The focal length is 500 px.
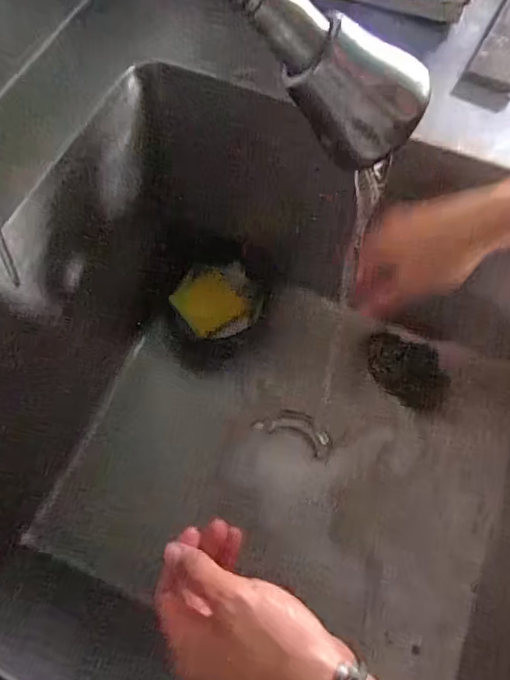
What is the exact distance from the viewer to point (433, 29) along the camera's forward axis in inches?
18.71

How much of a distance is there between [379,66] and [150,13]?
47.9 cm

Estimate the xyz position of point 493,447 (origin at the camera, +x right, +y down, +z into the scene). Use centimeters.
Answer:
(27.1, 12.2, 57.0)

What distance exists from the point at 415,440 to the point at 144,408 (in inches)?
12.93

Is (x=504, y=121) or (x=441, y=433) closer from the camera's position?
(x=504, y=121)

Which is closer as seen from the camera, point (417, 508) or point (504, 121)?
point (504, 121)

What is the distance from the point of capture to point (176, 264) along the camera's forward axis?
0.604 meters

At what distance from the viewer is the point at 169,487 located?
22.96 inches

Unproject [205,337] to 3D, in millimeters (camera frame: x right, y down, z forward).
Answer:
(-63, -3, 643)

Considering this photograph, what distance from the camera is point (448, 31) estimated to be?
18.62 inches

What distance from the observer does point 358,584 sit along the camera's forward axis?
53.3 cm

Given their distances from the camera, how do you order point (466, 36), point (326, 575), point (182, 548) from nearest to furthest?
1. point (182, 548)
2. point (466, 36)
3. point (326, 575)

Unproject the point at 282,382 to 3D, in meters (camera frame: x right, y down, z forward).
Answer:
(0.036, 0.055, 0.653)

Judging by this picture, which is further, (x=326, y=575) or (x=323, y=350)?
(x=323, y=350)

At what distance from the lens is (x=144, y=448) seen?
1.938 feet

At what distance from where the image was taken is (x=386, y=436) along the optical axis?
616 millimetres

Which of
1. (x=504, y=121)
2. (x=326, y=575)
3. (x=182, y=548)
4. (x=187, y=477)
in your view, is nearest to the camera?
(x=182, y=548)

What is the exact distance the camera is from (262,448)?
625mm

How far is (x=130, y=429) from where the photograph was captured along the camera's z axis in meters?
0.592

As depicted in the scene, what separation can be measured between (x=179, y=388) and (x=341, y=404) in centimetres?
20.6

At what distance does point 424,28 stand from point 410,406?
0.403m

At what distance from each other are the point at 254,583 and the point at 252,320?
41.4 cm
